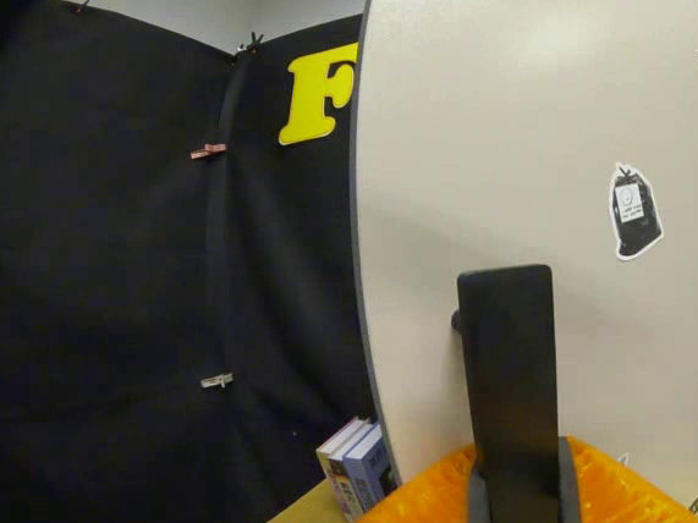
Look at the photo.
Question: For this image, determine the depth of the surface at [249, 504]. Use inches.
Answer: 39.8in

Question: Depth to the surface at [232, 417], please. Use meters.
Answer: 1.071m

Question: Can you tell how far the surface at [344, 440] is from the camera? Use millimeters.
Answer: 597mm

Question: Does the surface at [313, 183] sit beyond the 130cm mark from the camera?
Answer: no

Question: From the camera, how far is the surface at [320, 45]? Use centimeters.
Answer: 95.6cm

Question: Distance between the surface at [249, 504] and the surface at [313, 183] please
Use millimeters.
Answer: 1059mm

